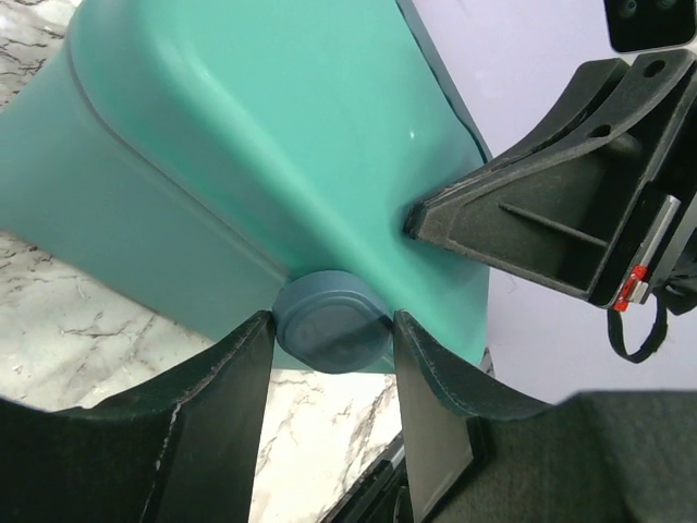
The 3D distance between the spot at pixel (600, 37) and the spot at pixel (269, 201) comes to 54.9 centimeters.
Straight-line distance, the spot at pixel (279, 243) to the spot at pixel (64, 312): 13.8 centimeters.
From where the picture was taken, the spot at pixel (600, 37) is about 49.3 centimeters away.
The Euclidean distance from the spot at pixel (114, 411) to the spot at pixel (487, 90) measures 60.5 centimeters.
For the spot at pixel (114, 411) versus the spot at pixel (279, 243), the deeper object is the spot at pixel (279, 243).
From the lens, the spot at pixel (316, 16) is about 13.6 centimeters away.
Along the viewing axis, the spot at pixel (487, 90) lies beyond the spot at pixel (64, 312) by 36.5 centimeters.
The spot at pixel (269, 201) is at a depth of 11.9 centimeters.
